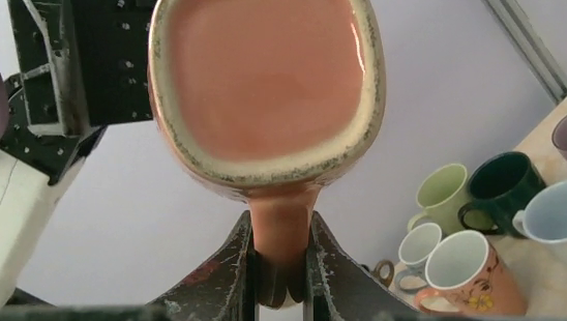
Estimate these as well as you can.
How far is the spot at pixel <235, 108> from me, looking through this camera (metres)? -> 0.094
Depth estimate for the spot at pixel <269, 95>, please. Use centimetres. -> 9.4
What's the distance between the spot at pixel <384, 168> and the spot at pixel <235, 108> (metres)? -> 0.699
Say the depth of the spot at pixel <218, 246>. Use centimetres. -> 74.9
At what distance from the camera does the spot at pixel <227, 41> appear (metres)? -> 0.094
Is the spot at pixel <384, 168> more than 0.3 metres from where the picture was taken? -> Yes
